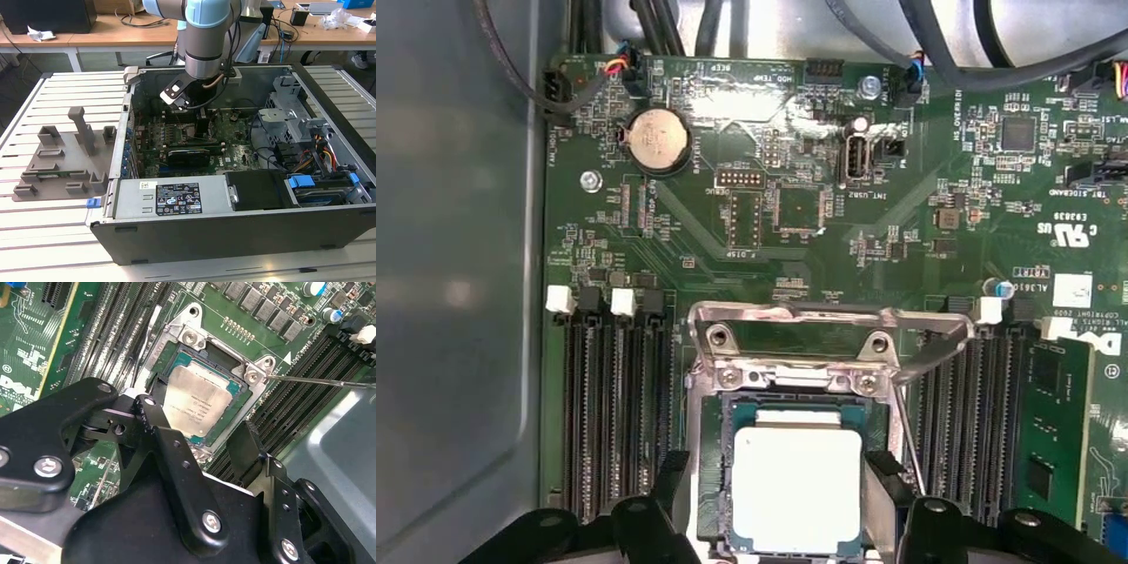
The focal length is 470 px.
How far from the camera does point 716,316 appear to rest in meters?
0.163

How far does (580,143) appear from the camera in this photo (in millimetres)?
161

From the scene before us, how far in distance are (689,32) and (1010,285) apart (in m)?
0.147

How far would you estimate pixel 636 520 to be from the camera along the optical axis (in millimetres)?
102

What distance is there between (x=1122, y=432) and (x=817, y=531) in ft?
0.372

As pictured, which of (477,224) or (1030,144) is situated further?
(1030,144)

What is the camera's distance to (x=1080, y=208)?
0.160 meters

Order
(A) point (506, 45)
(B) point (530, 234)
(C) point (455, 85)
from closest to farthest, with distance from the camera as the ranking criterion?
(C) point (455, 85)
(A) point (506, 45)
(B) point (530, 234)

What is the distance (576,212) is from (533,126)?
0.031 m

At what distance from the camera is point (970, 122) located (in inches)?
6.27

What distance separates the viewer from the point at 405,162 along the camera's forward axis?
0.102 meters

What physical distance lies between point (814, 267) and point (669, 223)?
5.3cm

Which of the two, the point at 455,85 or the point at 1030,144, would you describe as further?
the point at 1030,144

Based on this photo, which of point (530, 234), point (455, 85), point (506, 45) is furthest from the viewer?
point (530, 234)

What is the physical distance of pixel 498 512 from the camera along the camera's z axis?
0.146 meters

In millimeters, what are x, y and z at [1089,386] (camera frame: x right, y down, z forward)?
(95, 28, 129)

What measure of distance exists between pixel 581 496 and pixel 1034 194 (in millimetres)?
192

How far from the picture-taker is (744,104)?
160 mm

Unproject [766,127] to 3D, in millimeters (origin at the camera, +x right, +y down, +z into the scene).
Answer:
(6, -56, 160)

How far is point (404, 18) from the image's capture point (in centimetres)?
10.0

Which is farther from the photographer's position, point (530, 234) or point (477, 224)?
point (530, 234)

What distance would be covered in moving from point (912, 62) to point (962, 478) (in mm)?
139

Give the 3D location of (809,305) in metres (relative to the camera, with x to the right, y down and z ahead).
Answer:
(0.021, 0.006, 0.163)
